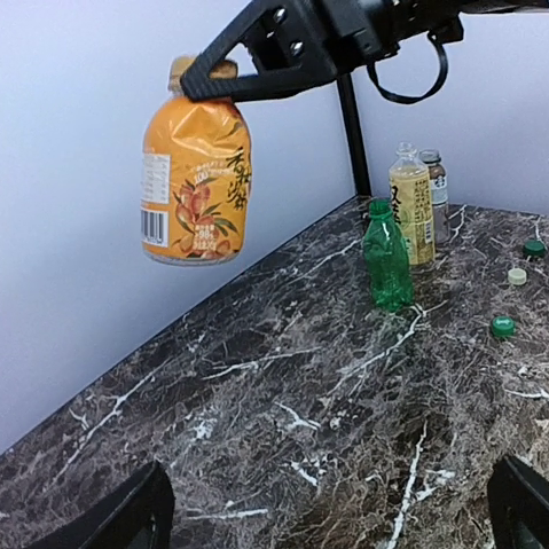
[request] If this photo were mirrored left-to-right, would the green cap located at (504, 327) then appear to the left of the green bottle located at (384, 246)?
[reply] yes
[request] If the green bottle located at (384, 246) were moved to exactly where the orange bottle located at (196, 142) is, would it look smaller in the photo?
[reply] no
[request] If the green cap located at (504, 327) is nudged a bit to the left in the camera view, does the horizontal gap between it and the green bottle located at (384, 246) shrink?
[reply] yes
[request] Ranking the objects by how close they appear to the image's bottom edge, closest first, does the green bottle located at (384, 246) rank above the orange bottle located at (196, 142)?
[reply] yes
[request] After mirroring the image top-to-bottom, which would appear higher, the green cap located at (504, 327) or the orange bottle located at (196, 142)?
[reply] the green cap
